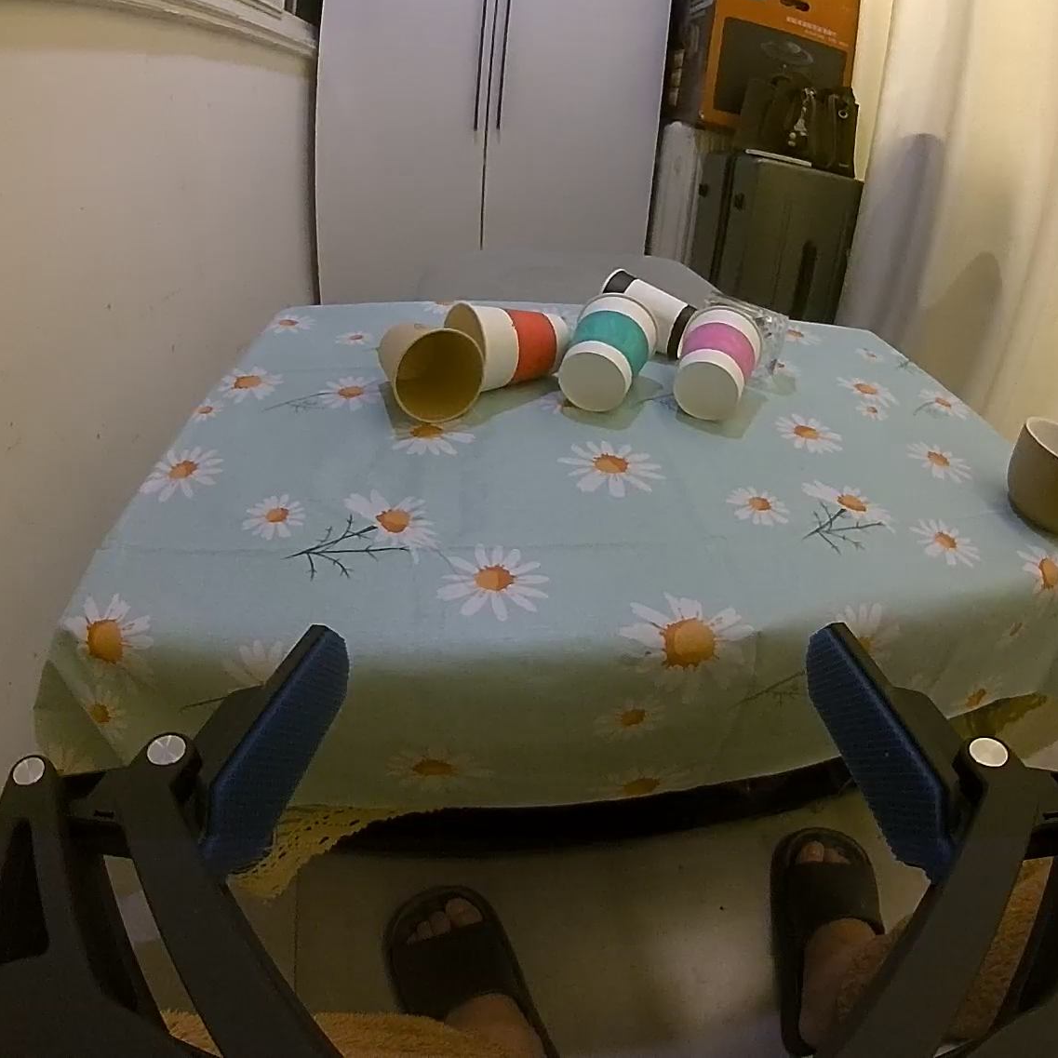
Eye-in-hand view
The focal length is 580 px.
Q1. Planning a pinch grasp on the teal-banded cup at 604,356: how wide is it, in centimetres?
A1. Around 6 cm

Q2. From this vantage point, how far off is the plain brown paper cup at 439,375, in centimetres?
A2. Around 43 cm

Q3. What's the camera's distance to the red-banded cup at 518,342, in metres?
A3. Around 0.44 m

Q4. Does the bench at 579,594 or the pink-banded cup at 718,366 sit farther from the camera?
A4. The pink-banded cup

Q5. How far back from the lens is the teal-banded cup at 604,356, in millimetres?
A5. Around 420 mm

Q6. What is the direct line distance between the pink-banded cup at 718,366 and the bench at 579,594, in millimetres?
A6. Around 226 mm

